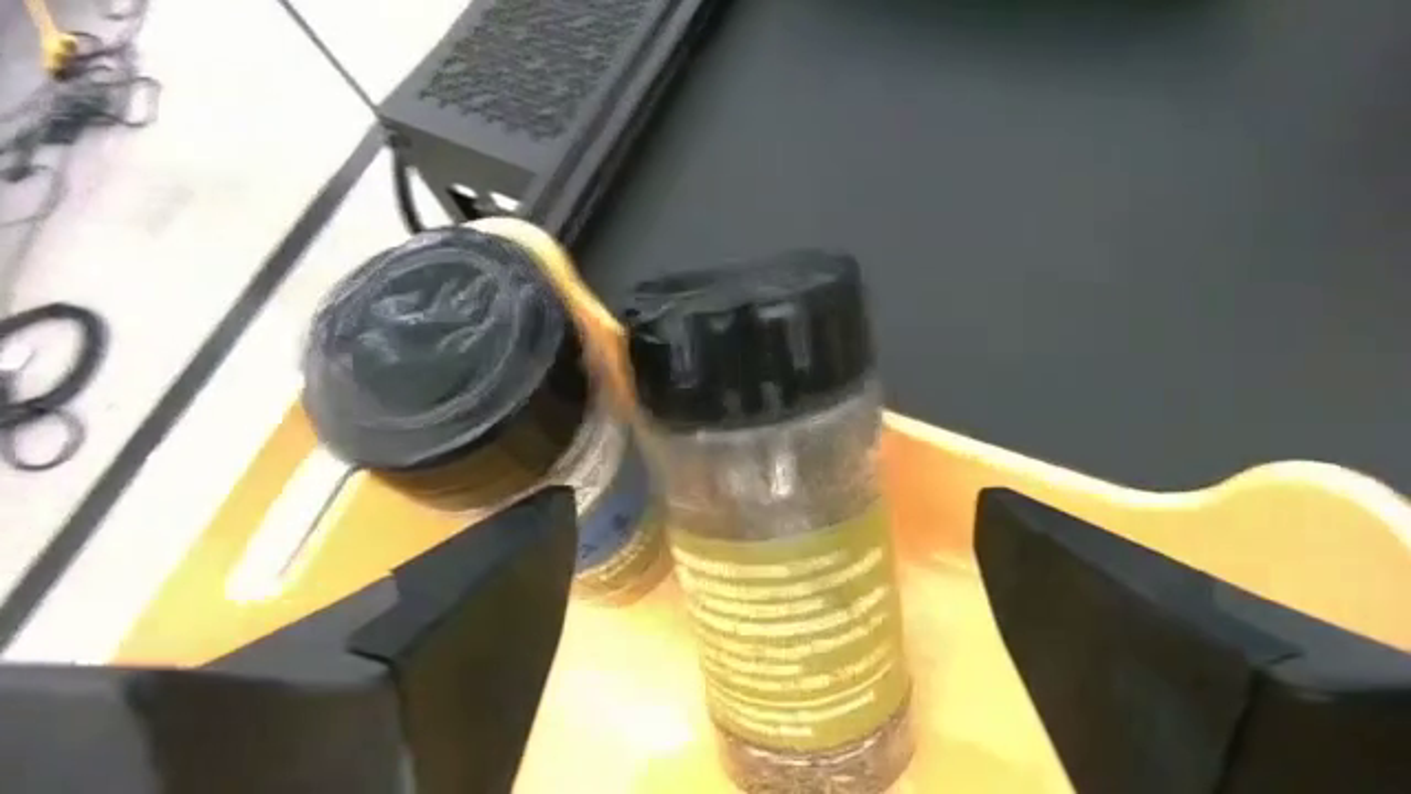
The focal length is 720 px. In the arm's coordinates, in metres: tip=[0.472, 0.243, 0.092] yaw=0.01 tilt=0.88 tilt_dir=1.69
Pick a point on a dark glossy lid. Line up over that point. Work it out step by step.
Dark glossy lid: pixel (746, 331)
Spot straight below the gripper: (783, 559)
Error right in the image ≈ -0.003 m
Error up in the image ≈ 0.029 m
Image right, in the arm's axes = (cos(yaw), sin(yaw)) = (cos(0.01), sin(0.01)) = (1.000, 0.010)
Image up, in the arm's axes = (-sin(yaw), cos(yaw)) = (-0.010, 1.000)
Move = error right · image right + error up · image up = -0.003 · (1.000, 0.010) + 0.029 · (-0.010, 1.000) = (-0.003, 0.029) m
Target = tip + move = (0.472, 0.243) + (-0.003, 0.029) = (0.469, 0.272) m
Distance to move = √((-0.003)² + 0.029²) = 0.029 m
Lined up to begin with (within 0.02 m)? 0.029 ≥ 0.02, so no
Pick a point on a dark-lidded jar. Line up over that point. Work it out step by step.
Dark-lidded jar: pixel (453, 404)
Spot straight below the gripper: (783, 559)
Error right in the image ≈ -0.047 m
Error up in the image ≈ 0.016 m
Image right, in the arm's axes = (cos(yaw), sin(yaw)) = (cos(0.01), sin(0.01)) = (1.000, 0.010)
Image up, in the arm's axes = (-sin(yaw), cos(yaw)) = (-0.010, 1.000)
Move = error right · image right + error up · image up = -0.047 · (1.000, 0.010) + 0.016 · (-0.010, 1.000) = (-0.047, 0.016) m
Target = tip + move = (0.472, 0.243) + (-0.047, 0.016) = (0.425, 0.259) m
Distance to move = √((-0.047)² + 0.016²) = 0.050 m
Lined up to begin with (within 0.02 m)? 0.050 ≥ 0.02, so no
